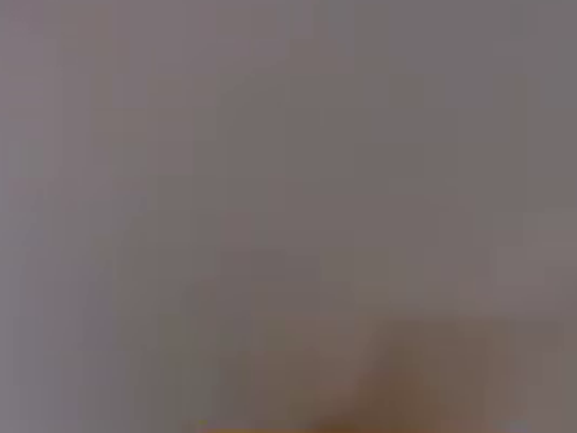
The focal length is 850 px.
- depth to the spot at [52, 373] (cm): 10.2
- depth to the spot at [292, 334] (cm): 9.6
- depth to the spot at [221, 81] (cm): 8.3
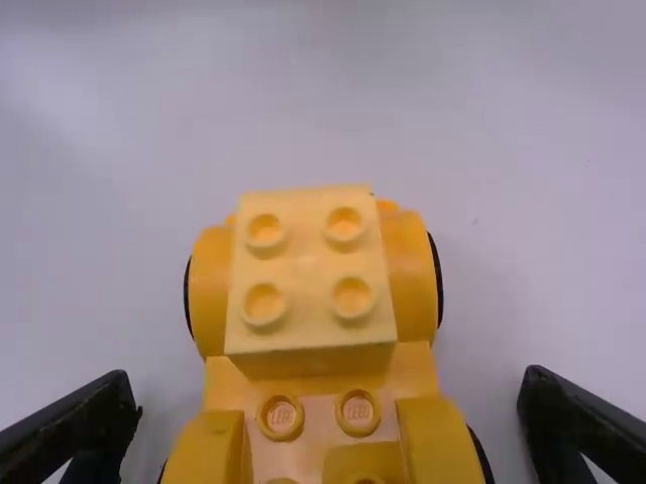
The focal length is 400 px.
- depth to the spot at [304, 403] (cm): 8.2
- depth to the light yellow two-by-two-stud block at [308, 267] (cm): 8.0
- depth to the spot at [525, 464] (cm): 9.2
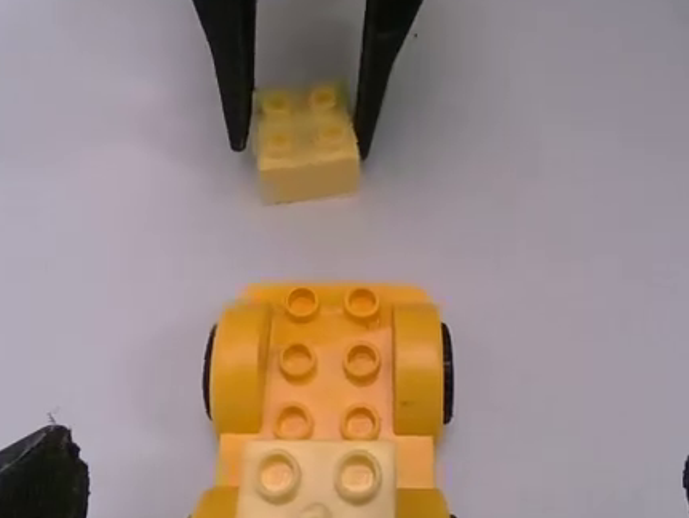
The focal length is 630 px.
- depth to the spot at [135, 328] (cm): 18.9
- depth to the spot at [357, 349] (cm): 15.8
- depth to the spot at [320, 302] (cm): 16.7
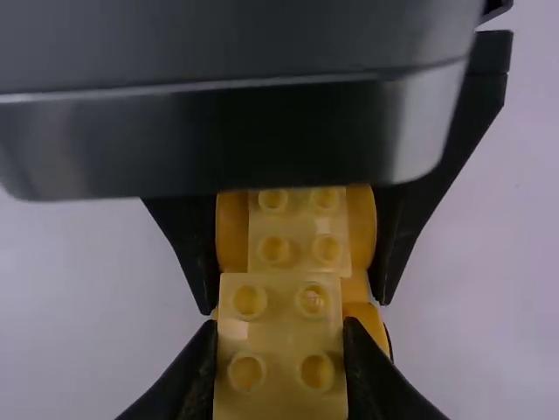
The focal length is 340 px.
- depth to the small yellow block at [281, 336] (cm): 8.4
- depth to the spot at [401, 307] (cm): 13.8
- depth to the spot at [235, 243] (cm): 10.7
